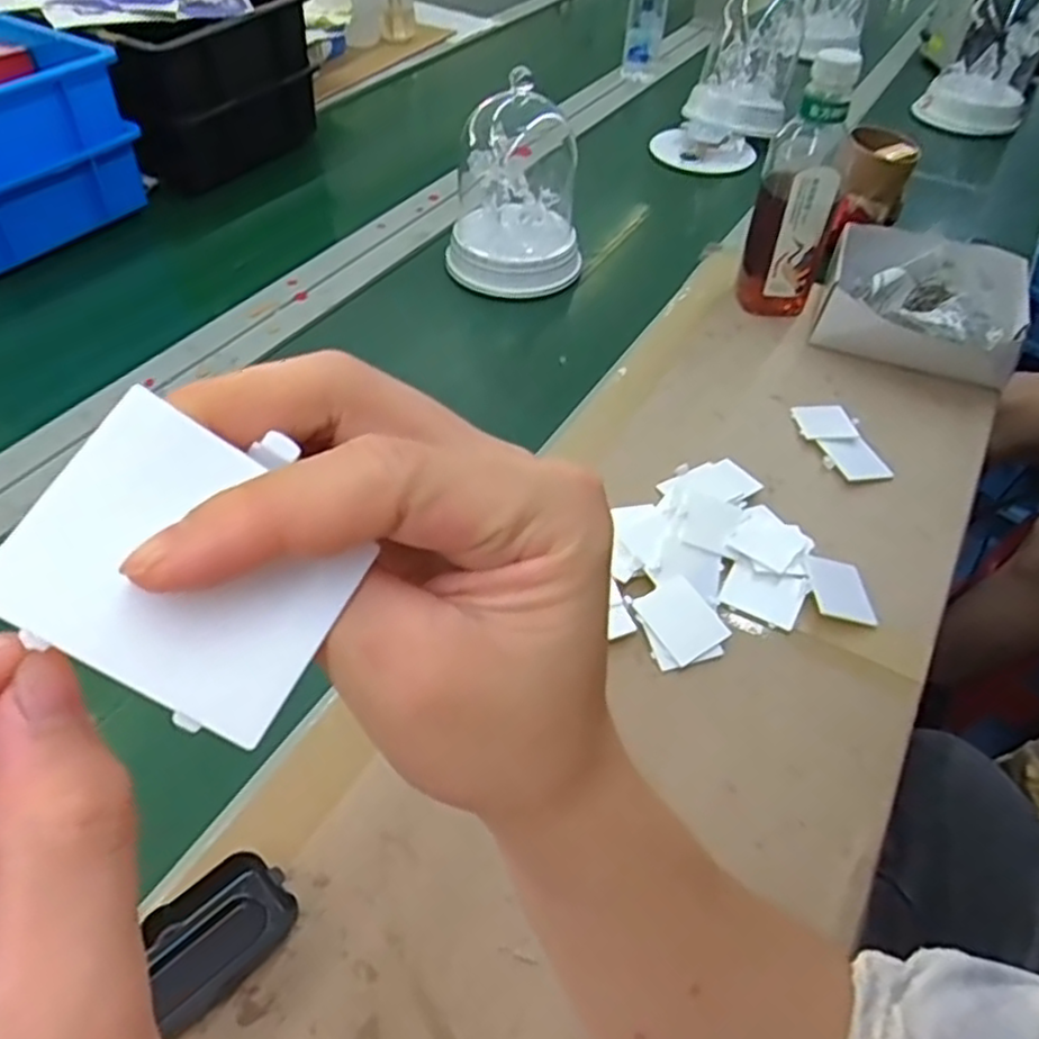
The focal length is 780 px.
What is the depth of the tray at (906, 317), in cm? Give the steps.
Edges: (827, 278), (1027, 328)
Actual size ≈ 21.0 cm
Apparent size = √((1027 − 827)² + (328 − 278)²) = 206 px
Distance from the camera = focal length × actual size ÷ apparent size = 780 × 21.0 ÷ 206 = 79.5 cm
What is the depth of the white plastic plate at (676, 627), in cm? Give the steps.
Edges: (655, 587), (706, 654)
Actual size ≈ 6.0 cm
Apparent size = √((706 − 655)² + (654 − 587)²) = 84 px
Distance from the camera = focal length × actual size ÷ apparent size = 780 × 6.0 ÷ 84 = 55.7 cm
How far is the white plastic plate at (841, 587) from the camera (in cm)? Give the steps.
Edges: (805, 558), (877, 625)
Actual size ≈ 7.2 cm
Apparent size = √((877 − 805)² + (625 − 558)²) = 98 px
Distance from the camera = focal length × actual size ÷ apparent size = 780 × 7.2 ÷ 98 = 57.3 cm
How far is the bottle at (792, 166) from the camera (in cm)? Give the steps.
Edges: (832, 48), (769, 316)
Actual size ≈ 27.5 cm
Apparent size = √((832 − 769)² + (316 − 48)²) = 275 px
Distance from the camera = focal length × actual size ÷ apparent size = 780 × 27.5 ÷ 275 = 78.0 cm
